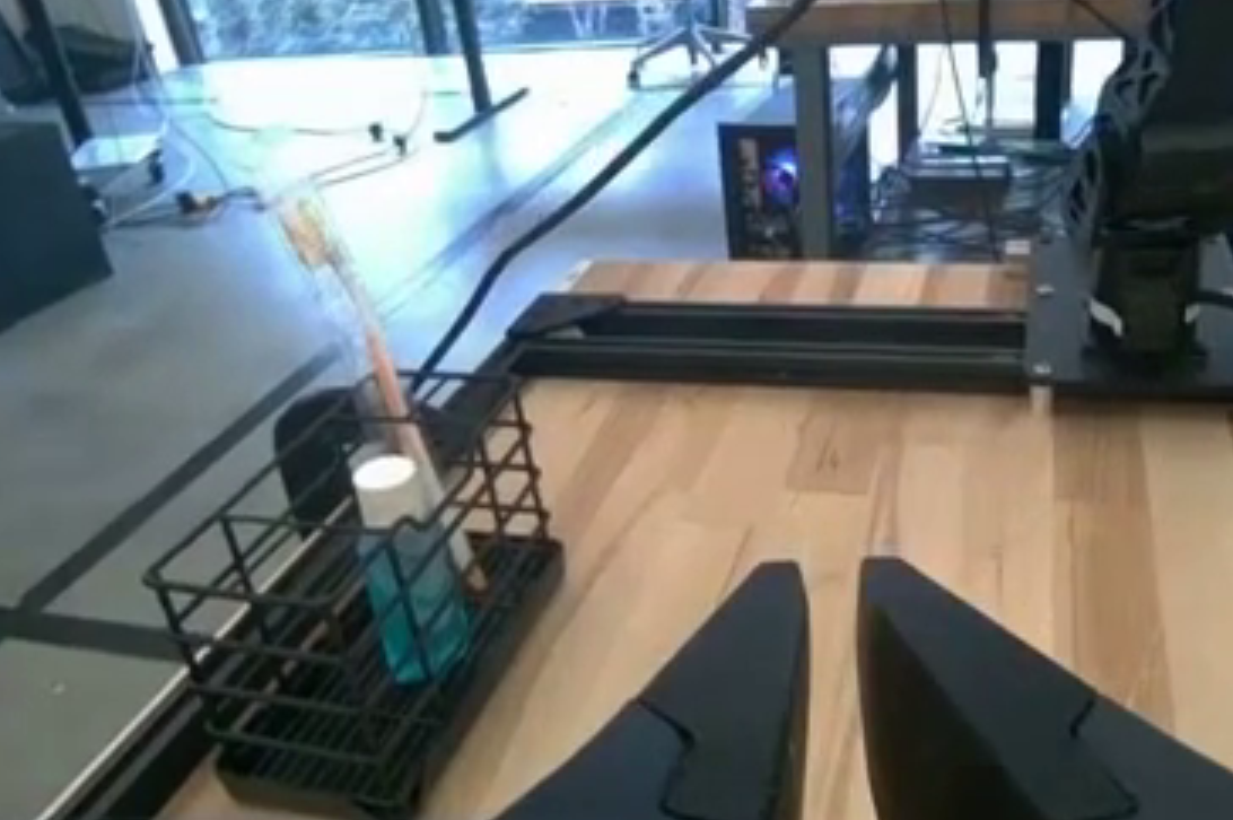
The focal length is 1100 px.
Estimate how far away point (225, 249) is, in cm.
360.5
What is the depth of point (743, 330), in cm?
68.5
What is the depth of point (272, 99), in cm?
485.5
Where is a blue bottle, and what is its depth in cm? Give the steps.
Pixel: (411, 581)
Opposite edges: (376, 458), (439, 676)
Size in pixels = sqrt((439 - 376)^2 + (676 - 458)^2) = 227 px
Actual size ≈ 8.7 cm
Depth = focal length * actual size / size in pixels = 1100 * 8.7 / 227 = 42.2 cm
